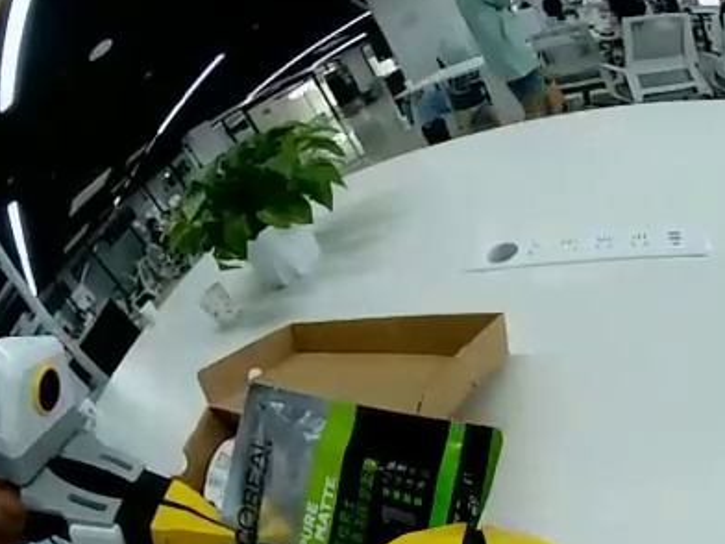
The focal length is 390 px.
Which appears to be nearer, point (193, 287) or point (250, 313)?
point (250, 313)

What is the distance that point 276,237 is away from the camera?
0.733 meters

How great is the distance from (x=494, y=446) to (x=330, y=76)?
668.2 centimetres

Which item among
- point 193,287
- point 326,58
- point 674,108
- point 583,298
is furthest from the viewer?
point 326,58

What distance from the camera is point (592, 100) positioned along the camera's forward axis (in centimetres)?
251.8

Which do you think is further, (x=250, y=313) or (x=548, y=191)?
(x=250, y=313)

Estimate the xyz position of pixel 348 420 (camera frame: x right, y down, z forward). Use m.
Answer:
(-0.008, 0.062, 0.158)

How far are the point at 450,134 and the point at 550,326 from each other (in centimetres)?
396.9

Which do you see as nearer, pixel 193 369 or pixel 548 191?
pixel 548 191

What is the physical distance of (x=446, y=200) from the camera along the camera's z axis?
70.2cm

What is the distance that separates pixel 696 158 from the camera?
417mm

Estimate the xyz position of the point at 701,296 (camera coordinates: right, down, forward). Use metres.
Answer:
(0.297, 0.008, 0.252)

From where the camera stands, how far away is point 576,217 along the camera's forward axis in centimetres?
45.0

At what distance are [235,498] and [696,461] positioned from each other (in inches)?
11.35

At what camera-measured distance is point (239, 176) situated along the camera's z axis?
668mm

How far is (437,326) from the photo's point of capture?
36.3cm

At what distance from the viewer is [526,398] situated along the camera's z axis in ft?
0.943

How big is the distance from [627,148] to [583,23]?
2680mm

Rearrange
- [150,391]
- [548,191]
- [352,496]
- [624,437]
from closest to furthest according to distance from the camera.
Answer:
[352,496] → [624,437] → [548,191] → [150,391]

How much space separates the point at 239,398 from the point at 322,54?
6.507 metres

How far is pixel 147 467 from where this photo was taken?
60.1 cm

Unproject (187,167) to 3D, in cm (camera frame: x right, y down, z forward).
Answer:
(-323.3, -196.1, 642.9)

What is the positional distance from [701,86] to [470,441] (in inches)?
105.62
